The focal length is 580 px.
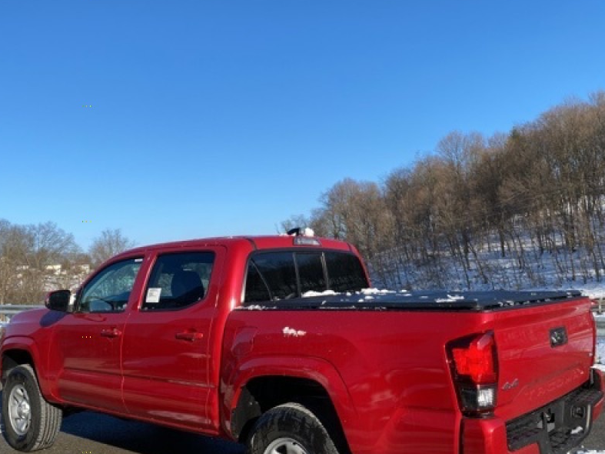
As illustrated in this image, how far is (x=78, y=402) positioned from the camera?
5.09 metres

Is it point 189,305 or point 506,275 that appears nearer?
point 189,305

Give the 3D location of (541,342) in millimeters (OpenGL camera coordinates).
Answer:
(1381, -668, -3275)

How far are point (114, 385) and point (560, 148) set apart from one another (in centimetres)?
6575

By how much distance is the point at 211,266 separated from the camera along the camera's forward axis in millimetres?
4264

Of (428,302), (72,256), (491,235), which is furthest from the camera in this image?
(491,235)

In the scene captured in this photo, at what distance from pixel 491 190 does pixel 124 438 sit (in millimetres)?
69908

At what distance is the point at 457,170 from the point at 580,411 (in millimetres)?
75934

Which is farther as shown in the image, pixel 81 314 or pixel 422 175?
pixel 422 175

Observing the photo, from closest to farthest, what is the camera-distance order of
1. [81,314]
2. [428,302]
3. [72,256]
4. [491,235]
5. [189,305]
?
[428,302]
[189,305]
[81,314]
[72,256]
[491,235]

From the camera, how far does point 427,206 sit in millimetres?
75496

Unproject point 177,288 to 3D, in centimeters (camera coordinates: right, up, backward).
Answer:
(-96, -48, -447)

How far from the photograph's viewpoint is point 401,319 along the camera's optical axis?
10.1 ft

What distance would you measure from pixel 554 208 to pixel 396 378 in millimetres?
65197

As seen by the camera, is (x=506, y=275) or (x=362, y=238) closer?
(x=506, y=275)

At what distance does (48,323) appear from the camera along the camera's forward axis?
5454 millimetres

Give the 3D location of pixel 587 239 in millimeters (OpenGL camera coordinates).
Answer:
(28394, -1269, -56648)

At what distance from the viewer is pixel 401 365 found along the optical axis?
9.86 ft

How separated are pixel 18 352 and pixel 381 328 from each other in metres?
4.43

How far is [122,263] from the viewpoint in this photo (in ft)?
16.6

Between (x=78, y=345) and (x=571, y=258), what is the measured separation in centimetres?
5985

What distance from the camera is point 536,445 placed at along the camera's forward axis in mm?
3065

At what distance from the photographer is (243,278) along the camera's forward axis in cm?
412
